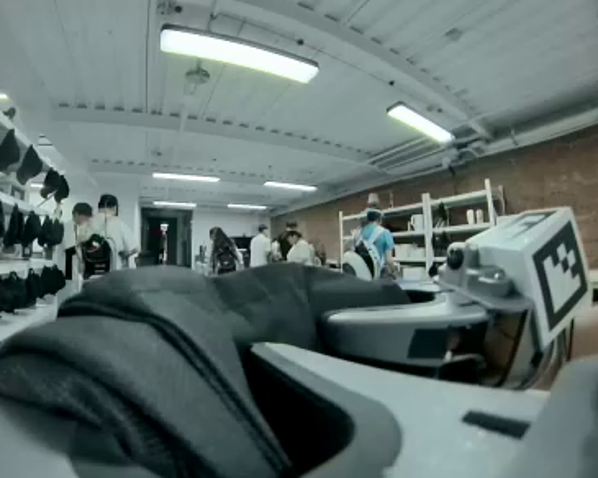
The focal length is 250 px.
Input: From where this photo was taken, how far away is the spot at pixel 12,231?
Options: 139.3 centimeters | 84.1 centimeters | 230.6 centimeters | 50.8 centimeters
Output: 84.1 centimeters
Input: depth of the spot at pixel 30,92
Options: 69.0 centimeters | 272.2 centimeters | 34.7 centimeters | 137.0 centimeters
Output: 137.0 centimeters
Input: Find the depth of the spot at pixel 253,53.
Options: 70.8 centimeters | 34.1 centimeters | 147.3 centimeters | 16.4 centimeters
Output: 147.3 centimeters
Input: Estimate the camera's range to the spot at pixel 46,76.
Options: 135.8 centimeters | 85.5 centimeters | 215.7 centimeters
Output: 135.8 centimeters
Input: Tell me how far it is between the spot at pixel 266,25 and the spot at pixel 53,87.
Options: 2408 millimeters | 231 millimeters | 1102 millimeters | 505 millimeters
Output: 2408 millimeters
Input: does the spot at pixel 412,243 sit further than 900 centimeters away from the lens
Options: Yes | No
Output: No
